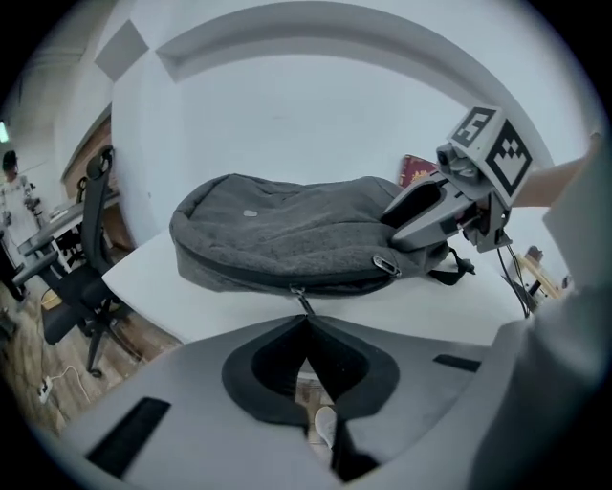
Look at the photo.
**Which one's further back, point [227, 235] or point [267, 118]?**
point [267, 118]

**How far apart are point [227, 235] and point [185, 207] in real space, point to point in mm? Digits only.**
62

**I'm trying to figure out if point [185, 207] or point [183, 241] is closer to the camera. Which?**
point [183, 241]

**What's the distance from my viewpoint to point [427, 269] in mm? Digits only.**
150

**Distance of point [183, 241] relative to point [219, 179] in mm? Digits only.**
195

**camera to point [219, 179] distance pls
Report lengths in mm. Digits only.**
239

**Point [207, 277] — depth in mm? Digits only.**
122

